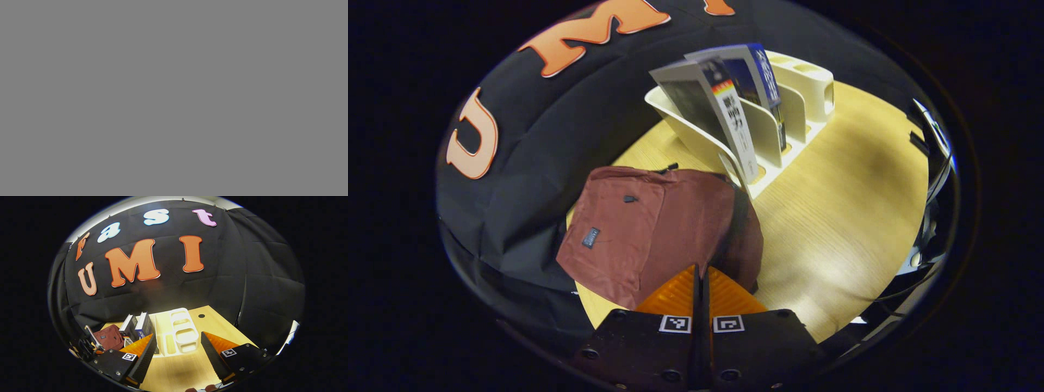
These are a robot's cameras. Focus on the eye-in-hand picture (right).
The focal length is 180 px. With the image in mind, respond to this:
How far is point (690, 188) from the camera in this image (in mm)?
296

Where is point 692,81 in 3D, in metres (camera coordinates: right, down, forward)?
(-0.003, -0.156, 0.158)

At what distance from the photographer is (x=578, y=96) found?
0.292m

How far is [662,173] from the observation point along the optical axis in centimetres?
33.1

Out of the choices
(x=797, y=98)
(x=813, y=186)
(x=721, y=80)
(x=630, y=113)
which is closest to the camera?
(x=721, y=80)

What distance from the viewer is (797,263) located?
210mm

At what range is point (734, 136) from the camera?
8.13 inches

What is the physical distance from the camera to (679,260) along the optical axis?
0.838 feet

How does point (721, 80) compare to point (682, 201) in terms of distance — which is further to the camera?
point (682, 201)

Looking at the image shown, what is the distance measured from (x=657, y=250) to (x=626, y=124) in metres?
0.442

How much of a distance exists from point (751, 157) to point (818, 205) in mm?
142

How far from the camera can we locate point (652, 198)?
32.2 centimetres

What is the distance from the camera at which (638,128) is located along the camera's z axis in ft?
1.697

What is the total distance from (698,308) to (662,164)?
0.425 m

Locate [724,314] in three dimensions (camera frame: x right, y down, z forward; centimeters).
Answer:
(1.6, 7.0, 7.4)

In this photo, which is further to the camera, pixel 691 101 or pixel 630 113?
pixel 630 113

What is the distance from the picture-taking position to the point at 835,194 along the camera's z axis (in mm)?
222

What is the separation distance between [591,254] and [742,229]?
0.990ft

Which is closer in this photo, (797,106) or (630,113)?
(797,106)

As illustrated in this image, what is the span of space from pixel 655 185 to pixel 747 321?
0.302m

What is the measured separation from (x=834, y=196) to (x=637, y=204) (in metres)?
0.357

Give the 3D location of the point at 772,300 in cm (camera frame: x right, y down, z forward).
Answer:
(11.4, 16.9, 19.7)

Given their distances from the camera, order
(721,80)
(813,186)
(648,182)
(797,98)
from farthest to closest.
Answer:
1. (648,182)
2. (813,186)
3. (797,98)
4. (721,80)
